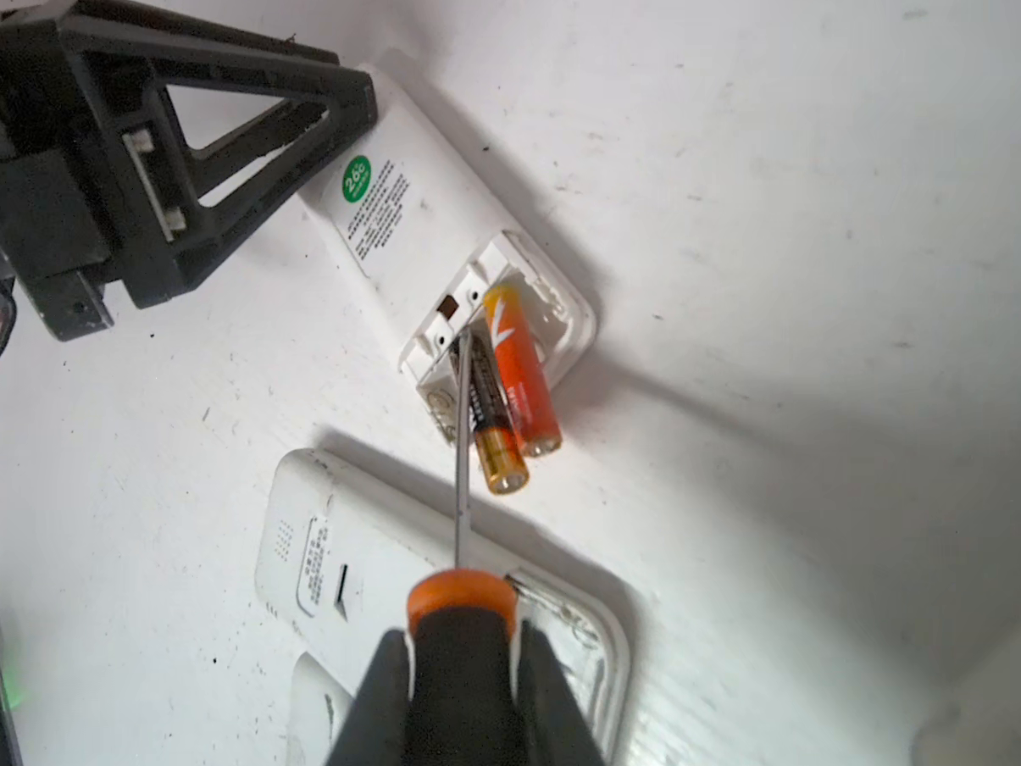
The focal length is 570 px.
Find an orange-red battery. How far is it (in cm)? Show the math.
Position in the image: (527, 391)
Edge pixels: (496, 286), (544, 453)
Size in pixels = √((544 - 496)² + (453 - 286)²) = 174 px
Physical size ≈ 4.1 cm
Distance from the camera = focal length · physical size / size in pixels = 570 · 4.1 / 174 = 13.4 cm
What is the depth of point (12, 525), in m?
0.466
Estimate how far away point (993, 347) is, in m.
0.094
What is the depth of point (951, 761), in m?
0.092
